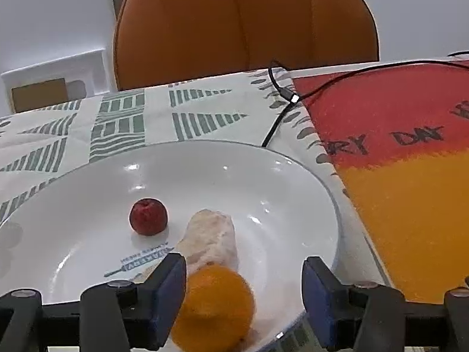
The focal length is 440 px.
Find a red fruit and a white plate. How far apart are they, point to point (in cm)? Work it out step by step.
Red fruit: pixel (148, 215), depth ≈ 27.7 cm
White plate: pixel (72, 239), depth ≈ 27.7 cm
Gap across the image ≈ 5.6 cm
Depth gap = 27.7 - 27.7 = 0.0 cm
Total distance = √(gap across the image² + depth gap²) = √(5.6² + 0.0²) = 5.6 cm
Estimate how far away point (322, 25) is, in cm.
78.7
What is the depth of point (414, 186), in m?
0.313
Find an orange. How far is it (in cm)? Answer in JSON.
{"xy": [217, 311], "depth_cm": 18.1}
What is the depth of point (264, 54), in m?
0.818
